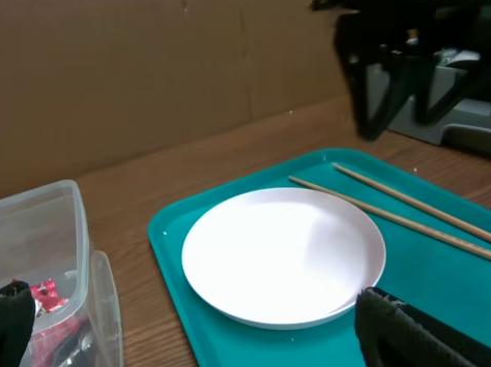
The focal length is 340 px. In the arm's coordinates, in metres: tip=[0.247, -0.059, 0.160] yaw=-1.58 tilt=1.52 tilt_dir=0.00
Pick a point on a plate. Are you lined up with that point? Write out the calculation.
Plate: at (284, 254)
Going straight down, the gripper lands: below the image
Error right in the image ~ 0.059 m
Error up in the image ~ 0.186 m
Image right, in the arm's axes = (cos(yaw), sin(yaw)) = (cos(-1.58), sin(-1.58)) = (-0.009, -1.000)
Image up, in the arm's axes = (-sin(yaw), cos(yaw)) = (1.000, -0.009)
Move = error right * image right + error up * image up = 0.059 * (-0.009, -1.000) + 0.186 * (1.000, -0.009) = (0.185, -0.061) m
Target = tip + move = (0.247, -0.059) + (0.185, -0.061) = (0.432, -0.120) m
Distance to move = sqrt(0.185**2 + (-0.061)**2) = 0.195 m
Lined up (within 0.02 m)? 0.195 >= 0.02, so no
